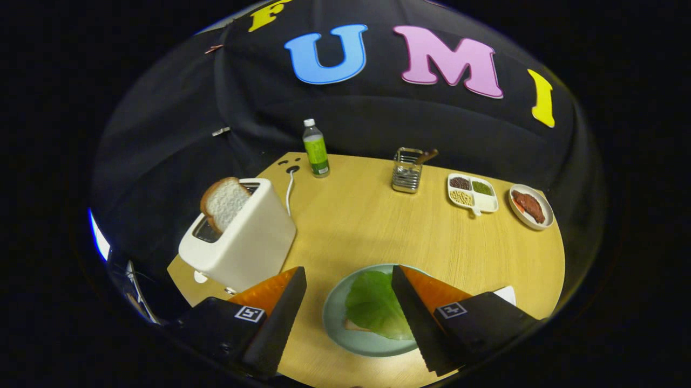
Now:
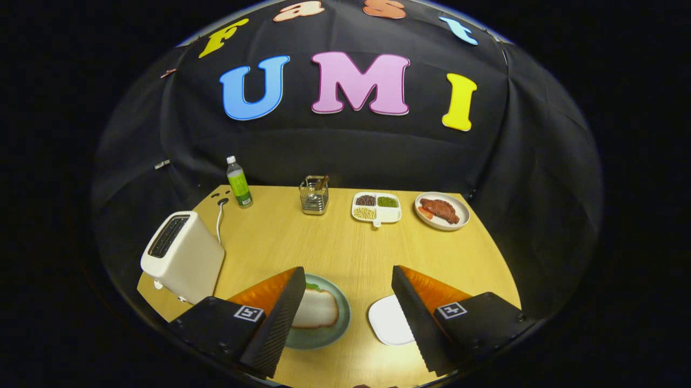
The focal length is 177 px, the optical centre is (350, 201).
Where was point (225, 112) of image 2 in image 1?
[296, 76]
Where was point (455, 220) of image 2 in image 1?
[542, 219]
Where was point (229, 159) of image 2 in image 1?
[307, 122]
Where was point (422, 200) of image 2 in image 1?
[514, 192]
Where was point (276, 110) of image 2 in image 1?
[359, 75]
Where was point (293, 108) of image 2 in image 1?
[380, 75]
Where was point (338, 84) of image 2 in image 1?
[429, 56]
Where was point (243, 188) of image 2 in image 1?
[321, 155]
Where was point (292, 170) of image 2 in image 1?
[377, 141]
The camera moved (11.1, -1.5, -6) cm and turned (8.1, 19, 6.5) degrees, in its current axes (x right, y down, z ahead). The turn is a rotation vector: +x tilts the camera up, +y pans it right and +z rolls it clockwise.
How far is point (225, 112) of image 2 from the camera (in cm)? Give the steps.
In image 1: (296, 76)
Lens distortion: too large to triangulate
Depth ~ 54.4 cm
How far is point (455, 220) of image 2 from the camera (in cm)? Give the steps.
In image 1: (542, 219)
Lens distortion: too large to triangulate
Depth ~ 49.8 cm
